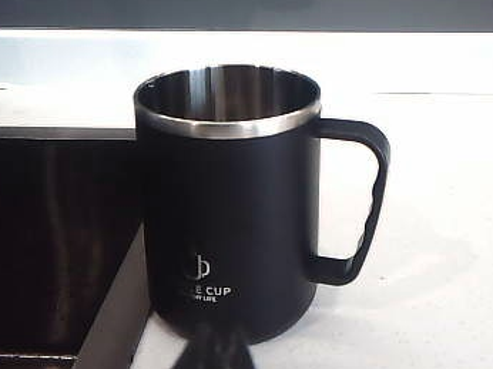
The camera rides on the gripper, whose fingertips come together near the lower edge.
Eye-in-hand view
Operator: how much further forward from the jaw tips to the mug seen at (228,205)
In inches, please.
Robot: Approximately 5.3 inches
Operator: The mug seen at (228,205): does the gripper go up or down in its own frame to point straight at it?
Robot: Down
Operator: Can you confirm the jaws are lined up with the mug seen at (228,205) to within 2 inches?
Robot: No
